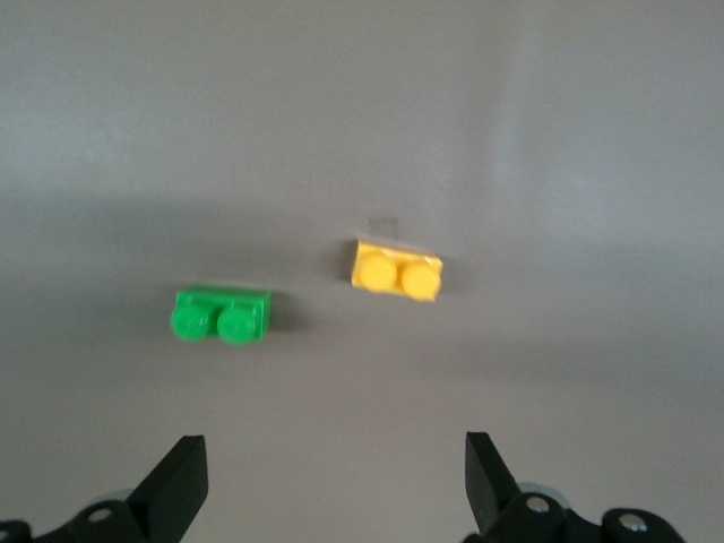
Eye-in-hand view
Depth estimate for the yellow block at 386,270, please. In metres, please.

Looks like 0.313 m.

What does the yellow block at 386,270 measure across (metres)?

0.033 m, roughly.

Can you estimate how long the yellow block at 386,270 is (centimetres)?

6.2 cm end to end.

